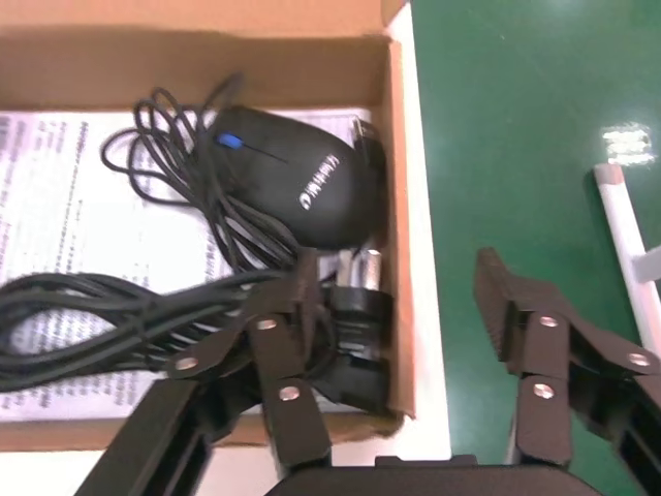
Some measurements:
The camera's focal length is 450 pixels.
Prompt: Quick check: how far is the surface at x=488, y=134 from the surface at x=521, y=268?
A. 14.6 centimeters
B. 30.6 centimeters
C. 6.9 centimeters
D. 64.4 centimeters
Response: B

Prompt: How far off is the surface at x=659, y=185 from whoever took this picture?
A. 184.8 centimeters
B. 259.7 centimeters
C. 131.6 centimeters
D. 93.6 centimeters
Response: D

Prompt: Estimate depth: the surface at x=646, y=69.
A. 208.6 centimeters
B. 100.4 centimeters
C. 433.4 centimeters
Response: B

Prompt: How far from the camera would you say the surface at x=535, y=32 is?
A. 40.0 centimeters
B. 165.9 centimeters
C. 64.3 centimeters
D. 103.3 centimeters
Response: D

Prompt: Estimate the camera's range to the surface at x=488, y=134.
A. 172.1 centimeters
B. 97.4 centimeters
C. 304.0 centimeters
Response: B

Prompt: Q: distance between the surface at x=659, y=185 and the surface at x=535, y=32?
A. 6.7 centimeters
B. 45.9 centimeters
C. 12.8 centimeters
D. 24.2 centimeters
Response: B

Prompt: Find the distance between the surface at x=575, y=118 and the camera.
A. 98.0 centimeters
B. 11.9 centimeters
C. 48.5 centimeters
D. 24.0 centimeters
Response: A

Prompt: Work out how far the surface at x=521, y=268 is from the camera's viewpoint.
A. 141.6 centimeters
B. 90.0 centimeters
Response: B

